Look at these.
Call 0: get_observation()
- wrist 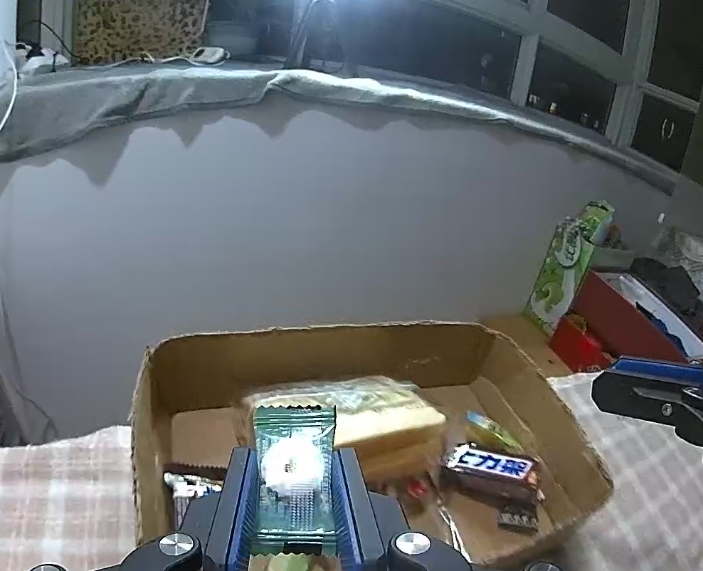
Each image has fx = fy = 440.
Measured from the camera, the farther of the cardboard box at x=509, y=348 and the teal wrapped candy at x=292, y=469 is the cardboard box.
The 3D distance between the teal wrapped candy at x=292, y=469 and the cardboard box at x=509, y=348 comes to 238 millimeters.
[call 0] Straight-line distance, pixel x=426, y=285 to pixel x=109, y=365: 598 millimeters.
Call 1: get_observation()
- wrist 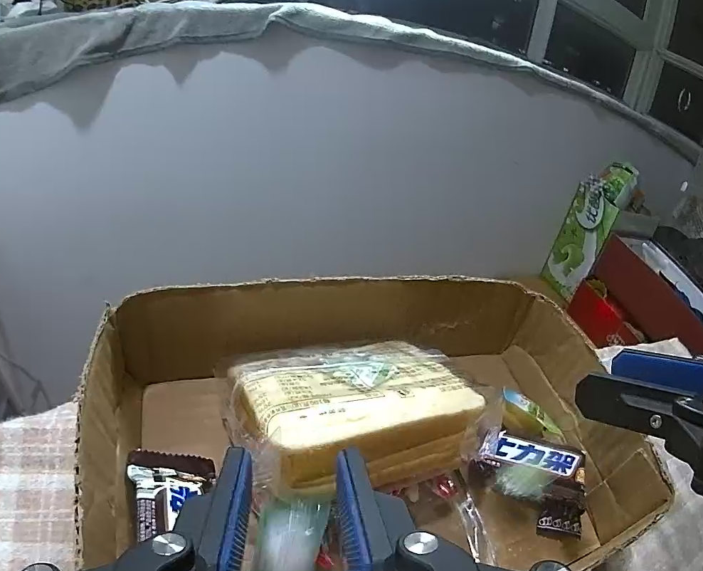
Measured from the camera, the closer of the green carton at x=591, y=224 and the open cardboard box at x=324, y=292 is the open cardboard box.
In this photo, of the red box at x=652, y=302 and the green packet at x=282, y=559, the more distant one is the red box.
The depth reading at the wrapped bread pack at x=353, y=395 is 174 millimeters.
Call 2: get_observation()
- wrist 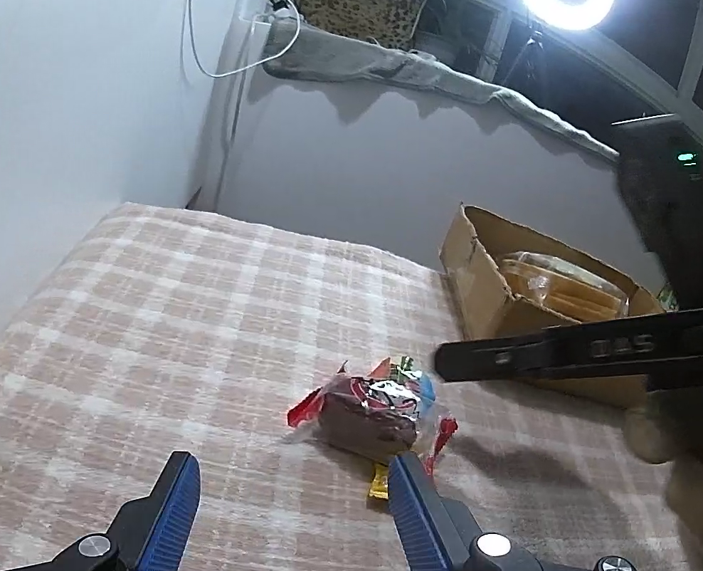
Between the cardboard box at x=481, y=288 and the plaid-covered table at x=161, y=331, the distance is 215 millimeters.
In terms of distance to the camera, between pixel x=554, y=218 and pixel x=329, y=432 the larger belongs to pixel x=554, y=218.
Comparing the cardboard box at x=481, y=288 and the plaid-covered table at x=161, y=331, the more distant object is the cardboard box.
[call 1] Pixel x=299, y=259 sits 688 millimeters from the camera.
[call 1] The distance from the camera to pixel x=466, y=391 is 188 millimeters.
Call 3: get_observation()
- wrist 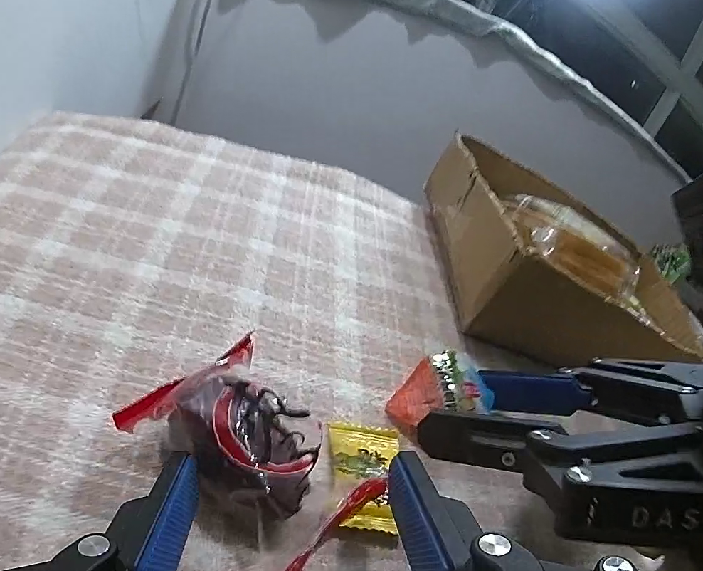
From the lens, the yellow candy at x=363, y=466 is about 146 millimeters away.
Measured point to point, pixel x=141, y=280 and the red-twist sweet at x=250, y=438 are 95 millimeters apart.
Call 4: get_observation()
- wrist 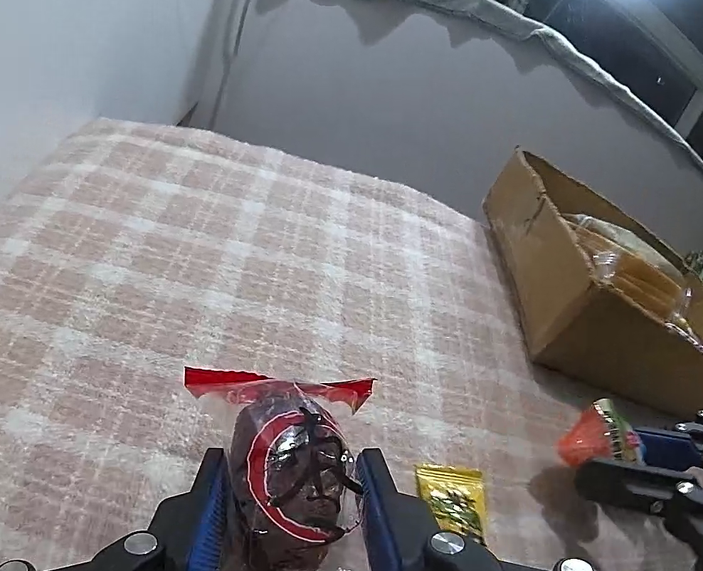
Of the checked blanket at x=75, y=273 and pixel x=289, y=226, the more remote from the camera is pixel x=289, y=226.
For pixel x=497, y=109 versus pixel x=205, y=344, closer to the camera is pixel x=205, y=344.
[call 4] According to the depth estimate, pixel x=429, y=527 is 79 millimeters from the camera.
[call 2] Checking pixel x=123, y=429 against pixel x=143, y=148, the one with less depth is pixel x=123, y=429.
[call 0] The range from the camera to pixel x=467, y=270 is 852 millimeters.
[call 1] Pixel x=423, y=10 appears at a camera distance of 1189 millimeters.
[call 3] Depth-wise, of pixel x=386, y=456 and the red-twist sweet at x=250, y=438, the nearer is the red-twist sweet at x=250, y=438.
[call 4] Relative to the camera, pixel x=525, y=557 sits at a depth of 136 millimeters.
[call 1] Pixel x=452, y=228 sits 761 millimeters from the camera.
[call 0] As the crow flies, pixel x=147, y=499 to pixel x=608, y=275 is 947 millimeters.
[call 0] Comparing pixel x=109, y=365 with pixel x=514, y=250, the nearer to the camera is pixel x=109, y=365.
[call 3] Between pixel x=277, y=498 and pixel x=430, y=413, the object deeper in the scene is pixel x=430, y=413.
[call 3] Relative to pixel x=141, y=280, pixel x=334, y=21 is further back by 415 millimeters.
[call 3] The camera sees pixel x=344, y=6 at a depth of 572 millimeters.
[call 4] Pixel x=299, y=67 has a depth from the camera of 621 millimeters.
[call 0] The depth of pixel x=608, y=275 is 838 millimeters.
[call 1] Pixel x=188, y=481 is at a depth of 160 millimeters.
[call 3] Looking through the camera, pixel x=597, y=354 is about 246 millimeters away.
